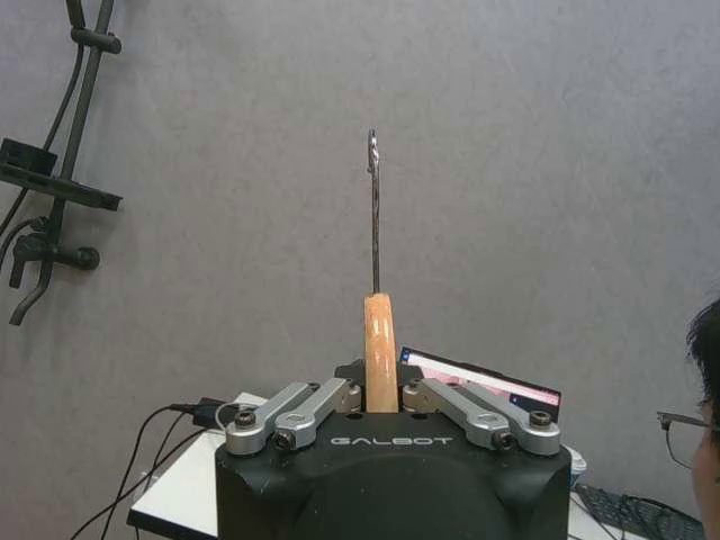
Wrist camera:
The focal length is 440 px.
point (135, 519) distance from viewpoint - 23.0 in
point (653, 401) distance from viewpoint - 41.2 in
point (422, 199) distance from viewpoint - 41.4 in
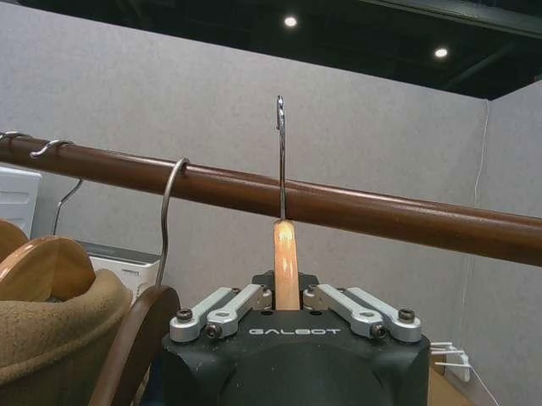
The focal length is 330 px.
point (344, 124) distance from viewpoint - 67.4 in
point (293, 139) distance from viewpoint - 67.1 in
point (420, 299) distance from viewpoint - 68.3 in
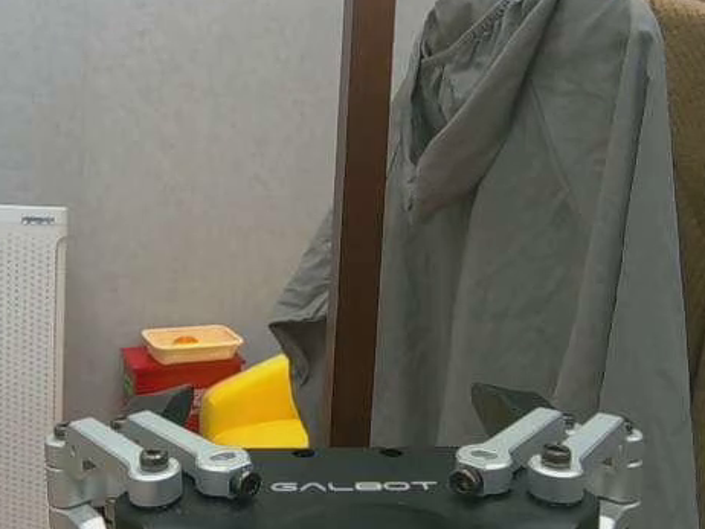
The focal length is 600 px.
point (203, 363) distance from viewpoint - 61.4 in
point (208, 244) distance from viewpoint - 76.1 in
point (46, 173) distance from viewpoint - 64.6 in
